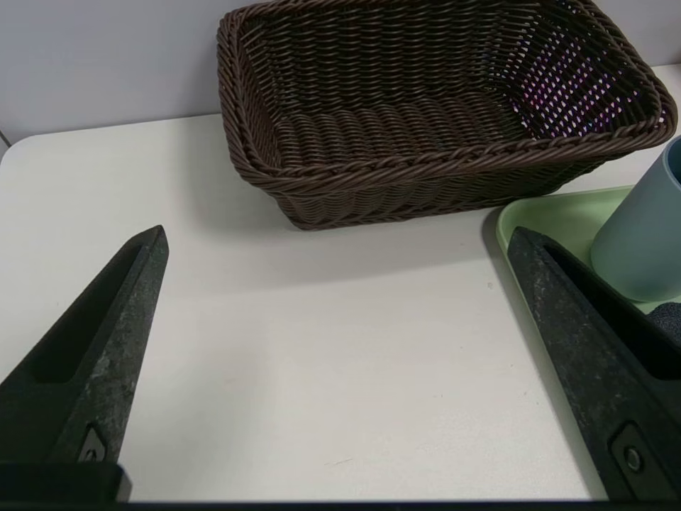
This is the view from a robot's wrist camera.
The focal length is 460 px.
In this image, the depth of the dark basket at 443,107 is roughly 0.448 m.
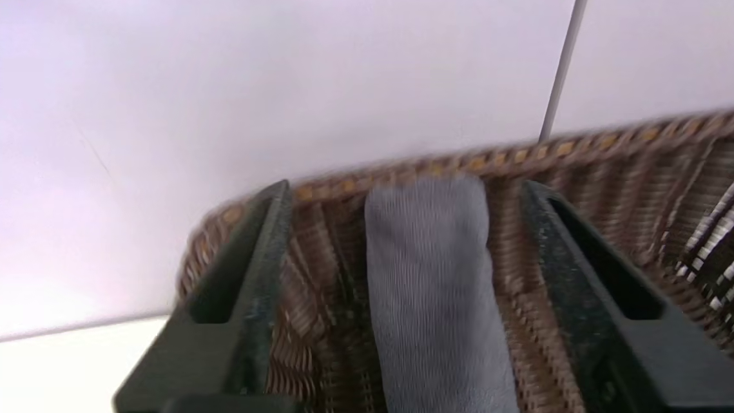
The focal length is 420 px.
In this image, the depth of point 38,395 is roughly 0.256 m.
